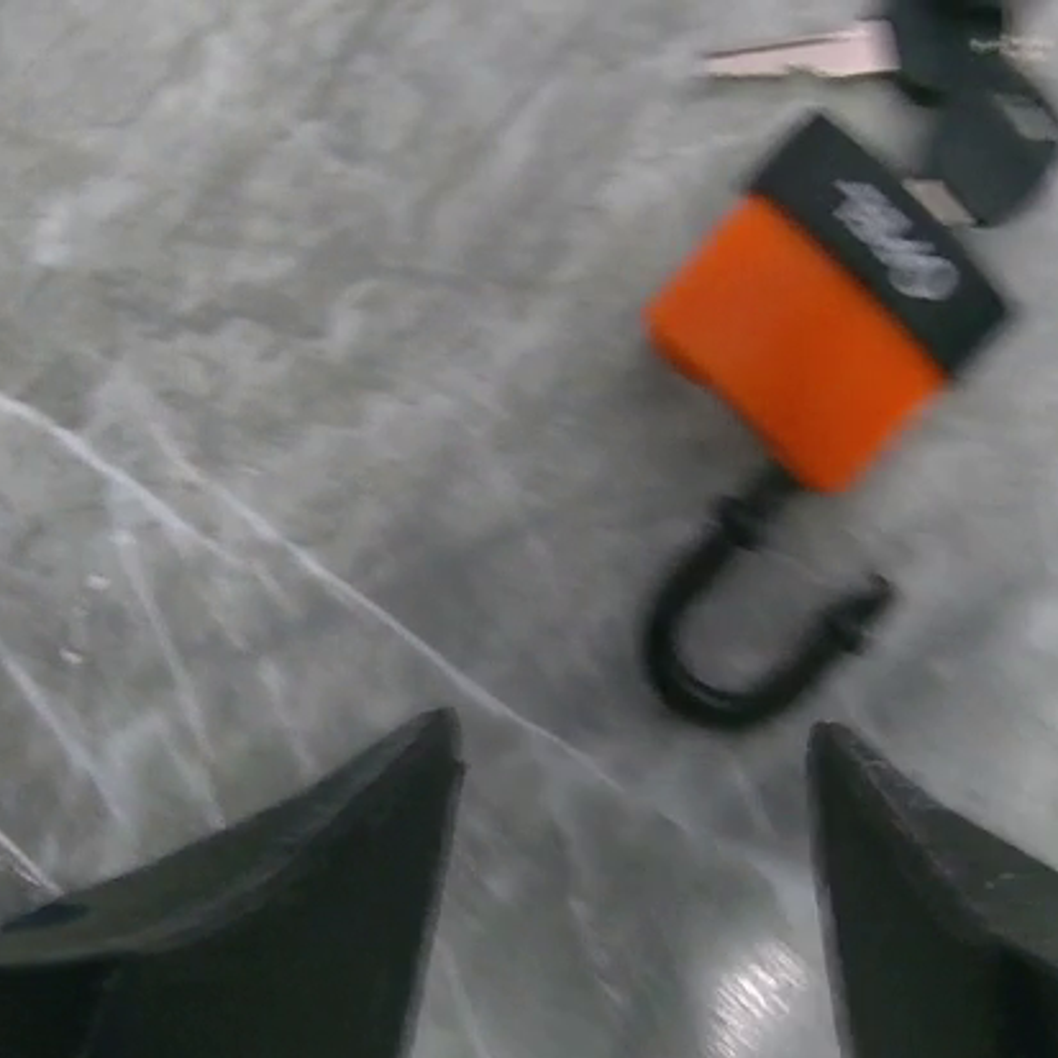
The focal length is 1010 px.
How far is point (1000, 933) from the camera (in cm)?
7.2
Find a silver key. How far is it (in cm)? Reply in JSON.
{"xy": [862, 49], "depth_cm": 16.8}
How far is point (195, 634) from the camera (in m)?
0.17
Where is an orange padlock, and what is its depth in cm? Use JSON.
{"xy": [826, 308], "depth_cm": 15.1}
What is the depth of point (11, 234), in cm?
16.3
